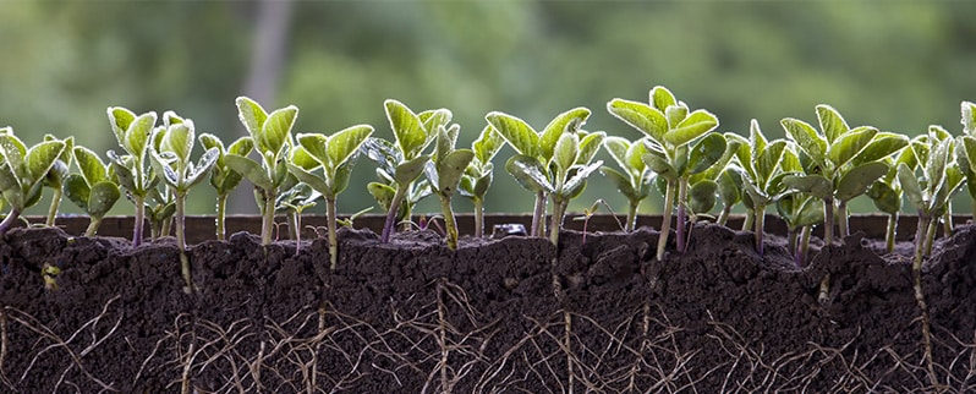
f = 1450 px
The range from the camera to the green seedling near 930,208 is 87.8 cm.
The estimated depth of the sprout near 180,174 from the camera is 86.5 cm.
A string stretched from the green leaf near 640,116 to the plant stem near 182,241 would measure 28.1 cm.
